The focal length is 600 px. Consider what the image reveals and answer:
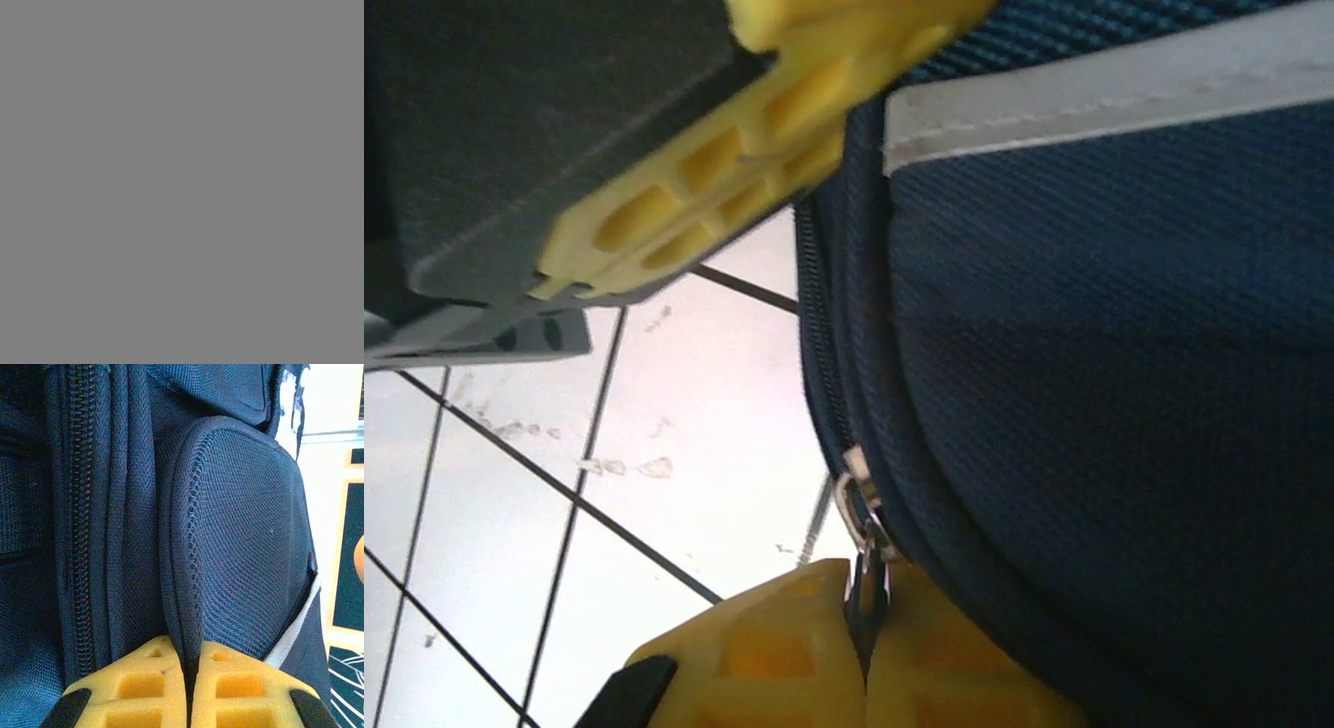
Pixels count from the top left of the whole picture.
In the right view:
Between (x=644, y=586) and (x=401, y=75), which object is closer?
(x=401, y=75)

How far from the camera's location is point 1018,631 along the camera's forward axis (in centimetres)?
6.5

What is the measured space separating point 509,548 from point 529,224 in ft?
0.796

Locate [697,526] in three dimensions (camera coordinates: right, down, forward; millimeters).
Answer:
(-51, 52, 200)

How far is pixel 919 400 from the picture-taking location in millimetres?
69

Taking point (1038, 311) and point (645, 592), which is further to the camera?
point (645, 592)

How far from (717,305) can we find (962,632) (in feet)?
0.478

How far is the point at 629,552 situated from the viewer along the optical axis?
0.215 meters

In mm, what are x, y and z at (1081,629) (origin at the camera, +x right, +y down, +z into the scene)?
(24, 27, 61)

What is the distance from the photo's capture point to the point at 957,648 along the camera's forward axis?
69 mm

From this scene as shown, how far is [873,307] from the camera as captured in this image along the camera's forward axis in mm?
70

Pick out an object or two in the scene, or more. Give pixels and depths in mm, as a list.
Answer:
- student bag (1092, 381): 60 mm

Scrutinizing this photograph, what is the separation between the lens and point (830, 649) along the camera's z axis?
6.4cm

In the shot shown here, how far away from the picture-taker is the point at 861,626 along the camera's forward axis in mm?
69

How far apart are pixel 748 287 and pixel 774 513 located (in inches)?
2.79

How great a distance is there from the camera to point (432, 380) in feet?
0.904

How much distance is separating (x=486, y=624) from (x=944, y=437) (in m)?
0.274

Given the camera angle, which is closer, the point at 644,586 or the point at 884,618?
the point at 884,618
